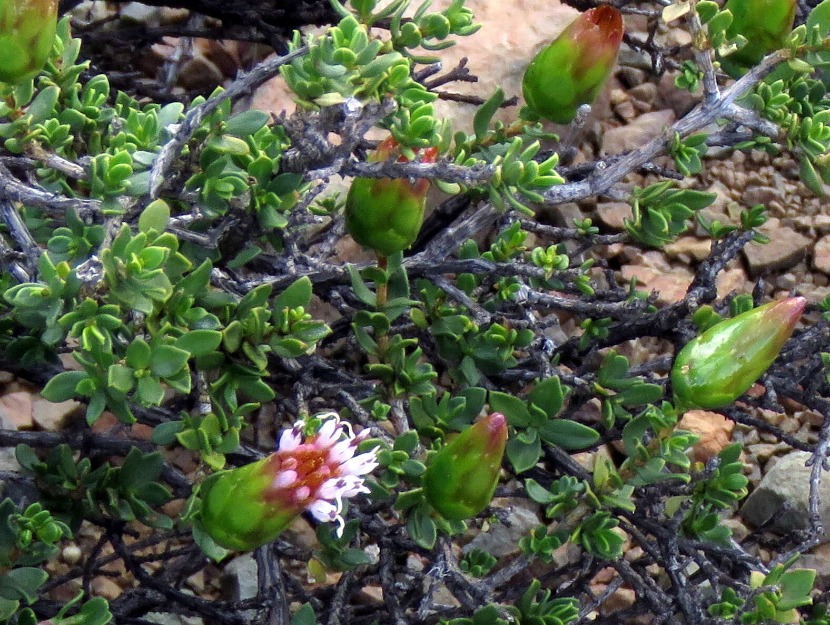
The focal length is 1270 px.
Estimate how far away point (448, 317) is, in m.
0.208
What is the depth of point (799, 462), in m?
0.254
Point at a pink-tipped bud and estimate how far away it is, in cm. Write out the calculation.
Pixel: (733, 355)
Edges: (675, 400), (804, 299)
Size in pixels = √((804 - 675)² + (400 - 299)²) = 164 px
Real size ≈ 2.2 cm
Distance from the camera = focal length · real size / size in pixels = 1270 · 2.2 / 164 = 17.0 cm
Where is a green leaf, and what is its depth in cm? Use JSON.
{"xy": [569, 434], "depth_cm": 19.5}
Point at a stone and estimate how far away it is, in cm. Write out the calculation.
Pixel: (504, 534)
Edges: (464, 553), (536, 515)
Size in pixels = √((536 - 464)² + (553 - 515)²) = 81 px
Real size ≈ 1.6 cm
Distance from the camera = focal length · real size / size in pixels = 1270 · 1.6 / 81 = 25.1 cm
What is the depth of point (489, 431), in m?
0.169
